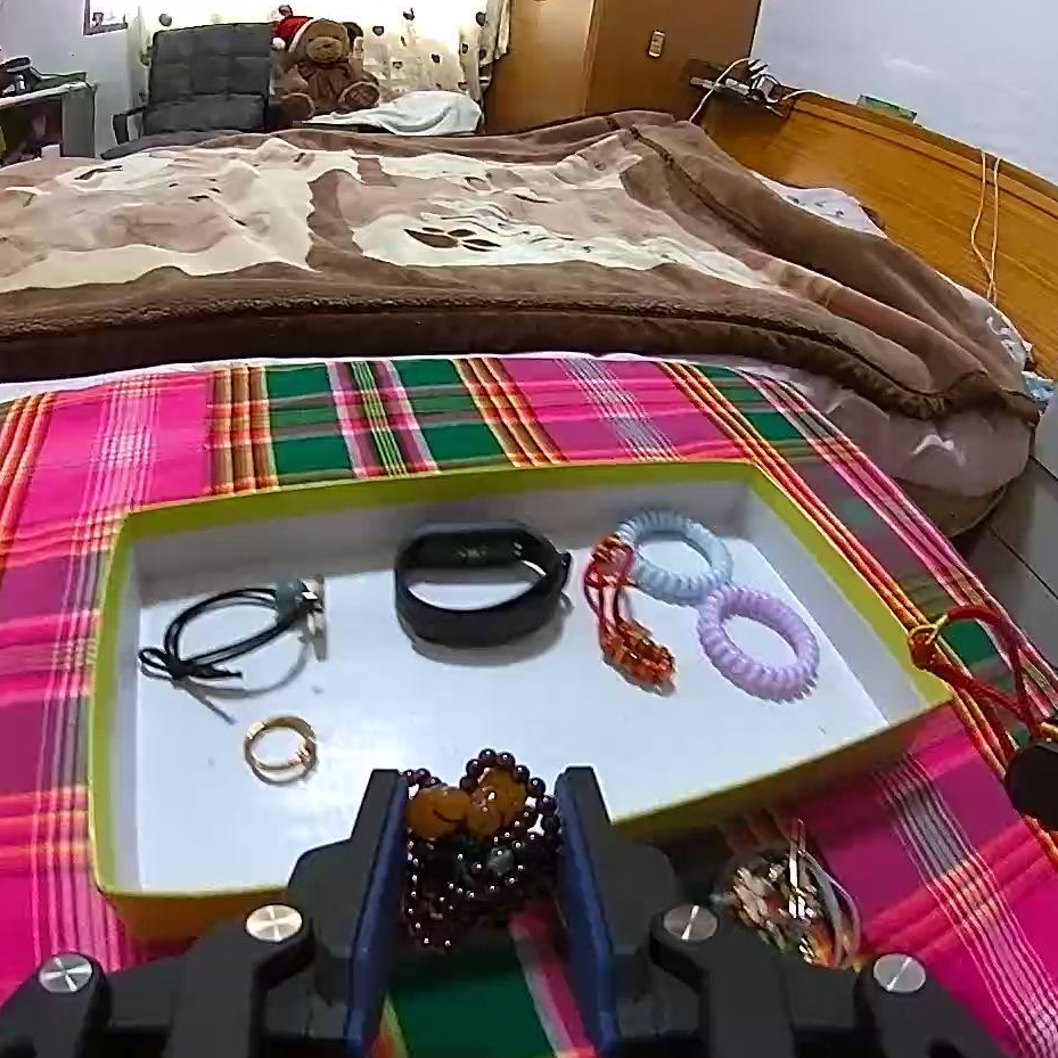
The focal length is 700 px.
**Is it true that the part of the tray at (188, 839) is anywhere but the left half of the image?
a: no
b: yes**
a

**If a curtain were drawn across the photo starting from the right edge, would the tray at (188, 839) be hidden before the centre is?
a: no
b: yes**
a

